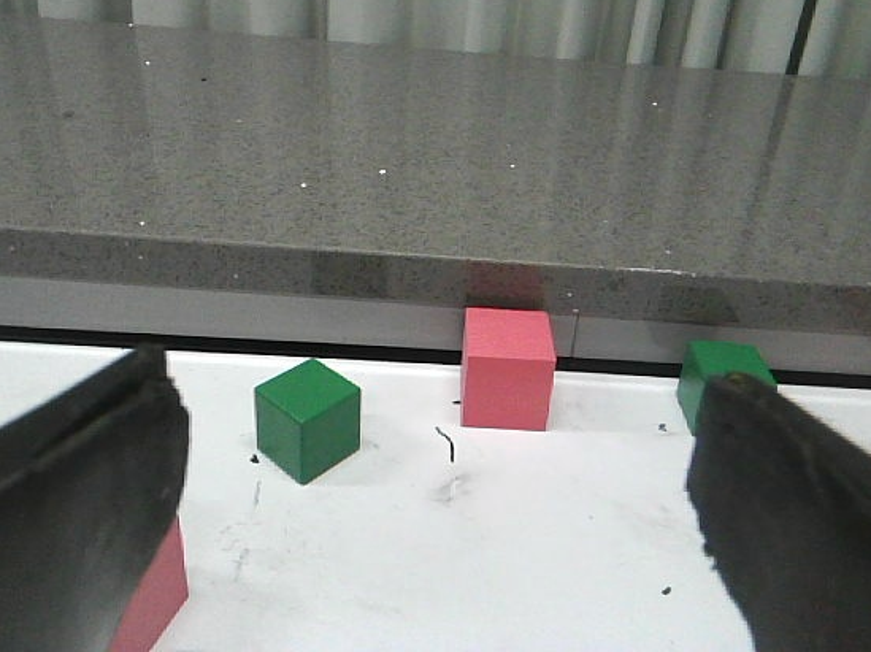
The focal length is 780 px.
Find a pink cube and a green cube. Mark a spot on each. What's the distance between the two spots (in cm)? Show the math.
Pink cube: pixel (510, 357), depth ≈ 51.2 cm
Green cube: pixel (305, 406), depth ≈ 47.2 cm
Difference in the image plane ≈ 12.9 cm
Depth difference = 51.2 - 47.2 = 4.0 cm
Straight-line distance = √(difference in the image plane² + depth difference²) = √(12.9² + 4.0²) = 13.5 cm
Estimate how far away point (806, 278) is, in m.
0.57
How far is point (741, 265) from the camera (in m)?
0.58
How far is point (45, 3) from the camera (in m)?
1.11
